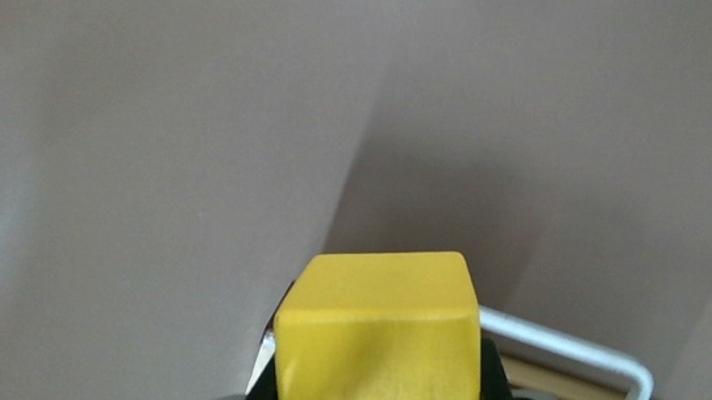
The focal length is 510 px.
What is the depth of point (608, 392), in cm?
34.3
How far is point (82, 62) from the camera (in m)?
0.41
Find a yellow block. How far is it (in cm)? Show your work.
Location: (378, 328)
Edge pixels: (277, 372), (479, 372)
Size in the image = 479 - 277 = 202 px
Real size ≈ 4.8 cm
Distance from the camera = focal length * real size / size in the image = 510 * 4.8 / 202 = 12.1 cm
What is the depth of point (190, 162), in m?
0.43
